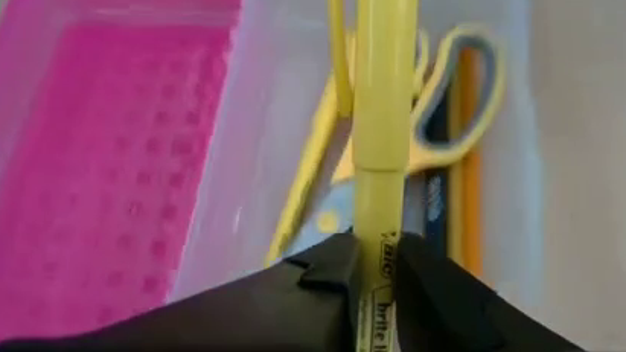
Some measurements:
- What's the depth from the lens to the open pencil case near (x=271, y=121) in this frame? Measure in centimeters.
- 25.2 centimetres
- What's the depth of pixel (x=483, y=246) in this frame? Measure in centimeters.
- 21.4 centimetres
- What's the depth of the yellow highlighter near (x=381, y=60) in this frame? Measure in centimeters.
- 9.4 centimetres
